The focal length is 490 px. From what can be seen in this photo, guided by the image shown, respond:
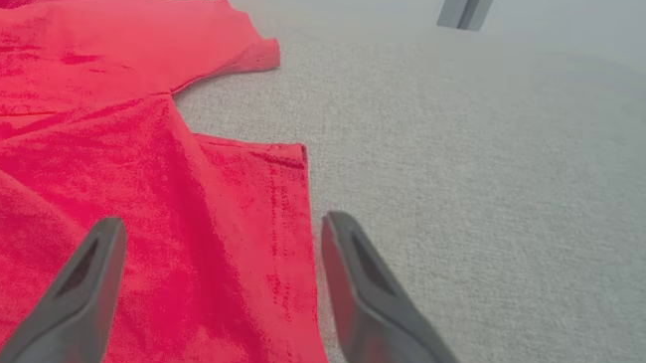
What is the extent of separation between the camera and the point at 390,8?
0.755 metres

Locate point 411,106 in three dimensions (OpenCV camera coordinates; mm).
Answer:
(55, -48, 338)

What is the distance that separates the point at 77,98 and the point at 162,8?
0.139m

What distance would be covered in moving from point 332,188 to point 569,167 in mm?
152

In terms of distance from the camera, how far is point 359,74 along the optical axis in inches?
14.19

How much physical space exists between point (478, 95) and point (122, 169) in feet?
0.831

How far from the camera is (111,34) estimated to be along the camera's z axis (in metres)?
0.315

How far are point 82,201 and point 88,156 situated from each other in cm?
2.7

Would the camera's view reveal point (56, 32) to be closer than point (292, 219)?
No

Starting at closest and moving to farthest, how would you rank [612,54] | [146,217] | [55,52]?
[146,217] → [55,52] → [612,54]

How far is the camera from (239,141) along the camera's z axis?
264 millimetres

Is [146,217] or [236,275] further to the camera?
[146,217]

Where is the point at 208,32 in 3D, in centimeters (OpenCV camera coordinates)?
(-8.3, -10.8, 34.8)

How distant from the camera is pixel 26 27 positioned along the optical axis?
0.282 m

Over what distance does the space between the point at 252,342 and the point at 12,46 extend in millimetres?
239

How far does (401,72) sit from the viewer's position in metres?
0.376

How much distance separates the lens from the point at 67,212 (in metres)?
0.203

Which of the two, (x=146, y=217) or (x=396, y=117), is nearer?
(x=146, y=217)

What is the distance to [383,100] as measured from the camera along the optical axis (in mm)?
336

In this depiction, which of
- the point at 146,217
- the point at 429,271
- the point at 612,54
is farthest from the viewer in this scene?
the point at 612,54

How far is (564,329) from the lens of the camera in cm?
23.3

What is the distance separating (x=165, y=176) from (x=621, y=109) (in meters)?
0.343

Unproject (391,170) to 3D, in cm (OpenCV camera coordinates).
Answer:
(3.6, -0.6, 28.3)
